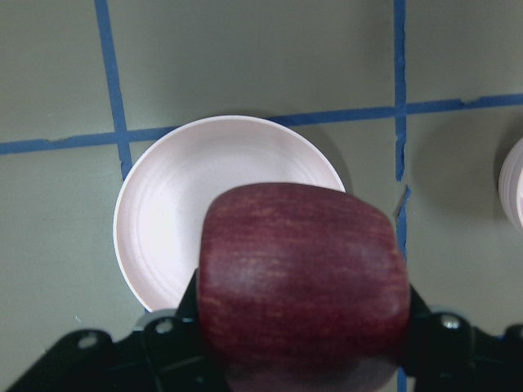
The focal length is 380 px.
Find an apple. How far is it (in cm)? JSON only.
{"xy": [304, 297], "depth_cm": 10.9}
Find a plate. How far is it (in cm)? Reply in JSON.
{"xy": [211, 155], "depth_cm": 32.7}
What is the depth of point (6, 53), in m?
0.306
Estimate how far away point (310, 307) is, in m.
0.109
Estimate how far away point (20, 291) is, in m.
0.348
